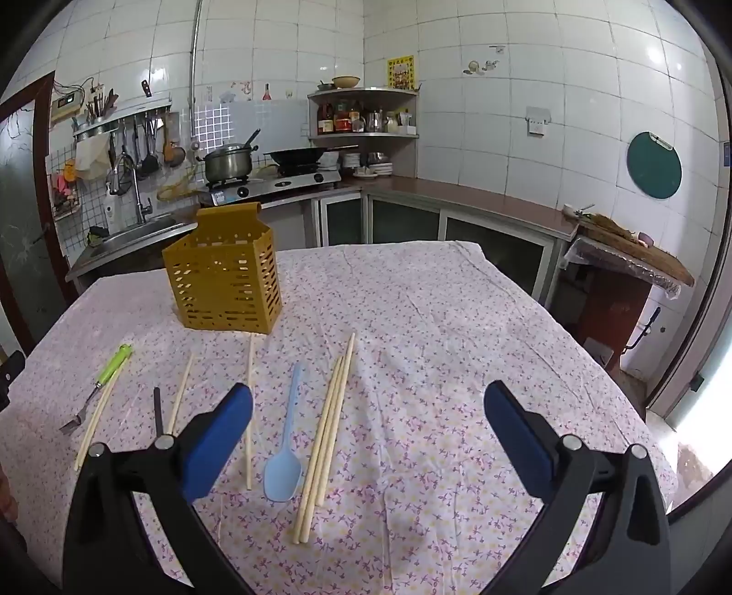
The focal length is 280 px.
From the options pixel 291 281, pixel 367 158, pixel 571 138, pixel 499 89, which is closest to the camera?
pixel 291 281

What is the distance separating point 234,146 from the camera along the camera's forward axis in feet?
3.546

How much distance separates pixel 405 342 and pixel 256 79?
1.870 m

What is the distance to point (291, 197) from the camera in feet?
4.028

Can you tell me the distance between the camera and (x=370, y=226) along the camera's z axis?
1593 millimetres

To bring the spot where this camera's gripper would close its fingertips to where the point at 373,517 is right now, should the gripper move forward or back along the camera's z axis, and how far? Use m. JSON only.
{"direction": "forward", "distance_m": 0.043}

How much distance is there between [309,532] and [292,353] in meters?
0.224

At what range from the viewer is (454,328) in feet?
1.259

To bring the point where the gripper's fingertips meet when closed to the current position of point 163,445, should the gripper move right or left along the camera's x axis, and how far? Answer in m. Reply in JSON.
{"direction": "left", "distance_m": 0.061}

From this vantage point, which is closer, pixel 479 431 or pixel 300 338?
pixel 479 431

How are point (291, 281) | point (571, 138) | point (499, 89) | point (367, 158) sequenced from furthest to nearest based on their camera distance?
point (367, 158) > point (499, 89) > point (571, 138) > point (291, 281)

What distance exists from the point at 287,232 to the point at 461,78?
1.456 metres

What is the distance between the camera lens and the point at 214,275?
1.098 feet

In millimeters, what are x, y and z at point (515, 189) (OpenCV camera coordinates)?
(874, -654, 1399)

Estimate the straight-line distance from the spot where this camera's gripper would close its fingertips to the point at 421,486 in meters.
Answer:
0.142

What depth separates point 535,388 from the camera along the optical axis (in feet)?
0.914

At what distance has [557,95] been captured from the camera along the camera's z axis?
3.080 feet

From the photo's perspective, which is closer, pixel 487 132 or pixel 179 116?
pixel 179 116

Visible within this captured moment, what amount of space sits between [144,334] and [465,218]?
3.825ft

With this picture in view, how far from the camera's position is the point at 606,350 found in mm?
972

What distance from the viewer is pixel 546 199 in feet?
4.186

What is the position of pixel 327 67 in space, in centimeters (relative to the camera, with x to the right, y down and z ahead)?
(-28.9, -172.6, 153.8)

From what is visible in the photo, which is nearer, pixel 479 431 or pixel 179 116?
pixel 479 431

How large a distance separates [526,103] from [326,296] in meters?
1.594

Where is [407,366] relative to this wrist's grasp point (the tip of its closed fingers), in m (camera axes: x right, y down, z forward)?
(0.047, 0.041, 0.194)

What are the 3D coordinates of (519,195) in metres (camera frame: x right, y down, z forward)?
(0.895, -0.619, 1.394)

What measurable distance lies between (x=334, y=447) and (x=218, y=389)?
156 mm
